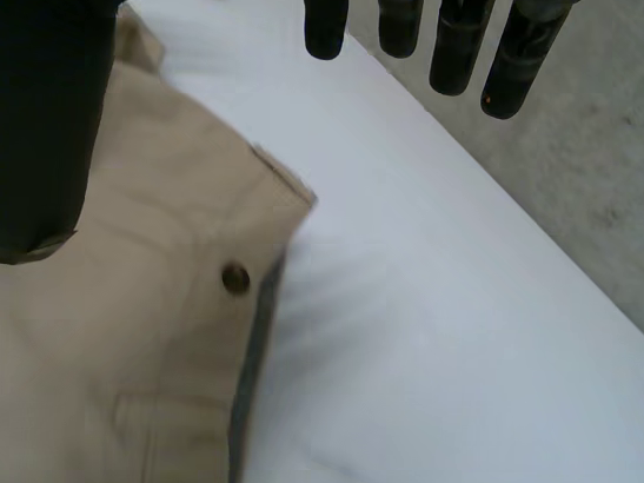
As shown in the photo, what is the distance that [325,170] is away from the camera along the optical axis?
0.460m

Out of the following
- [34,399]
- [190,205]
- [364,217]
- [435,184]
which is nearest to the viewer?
[34,399]

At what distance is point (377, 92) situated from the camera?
0.674 m

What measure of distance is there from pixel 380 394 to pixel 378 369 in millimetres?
18

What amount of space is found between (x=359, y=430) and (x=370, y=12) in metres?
0.700

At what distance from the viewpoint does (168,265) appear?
0.285 meters

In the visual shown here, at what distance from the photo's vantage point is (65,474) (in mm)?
207

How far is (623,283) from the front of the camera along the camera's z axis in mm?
607

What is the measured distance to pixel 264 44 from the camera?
1.922ft

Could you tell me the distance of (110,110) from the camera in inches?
13.44

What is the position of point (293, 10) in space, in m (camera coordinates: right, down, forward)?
(-0.046, -0.375, 0.732)

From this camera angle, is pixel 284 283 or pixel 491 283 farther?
pixel 491 283

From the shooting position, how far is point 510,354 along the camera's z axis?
42.0 cm

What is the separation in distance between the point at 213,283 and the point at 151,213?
6.5 centimetres

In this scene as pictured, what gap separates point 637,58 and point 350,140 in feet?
1.167

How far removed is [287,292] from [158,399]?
0.119 m

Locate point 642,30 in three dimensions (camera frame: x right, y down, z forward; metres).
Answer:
(0.373, -0.246, 0.537)

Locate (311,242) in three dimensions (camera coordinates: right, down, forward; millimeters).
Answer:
(-9, 0, 381)

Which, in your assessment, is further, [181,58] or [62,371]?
[181,58]

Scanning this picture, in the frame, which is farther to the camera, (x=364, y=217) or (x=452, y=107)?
(x=452, y=107)

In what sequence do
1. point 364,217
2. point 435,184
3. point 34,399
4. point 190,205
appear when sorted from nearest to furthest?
1. point 34,399
2. point 190,205
3. point 364,217
4. point 435,184

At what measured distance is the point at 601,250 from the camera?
2.020 feet

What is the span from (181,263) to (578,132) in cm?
54.8
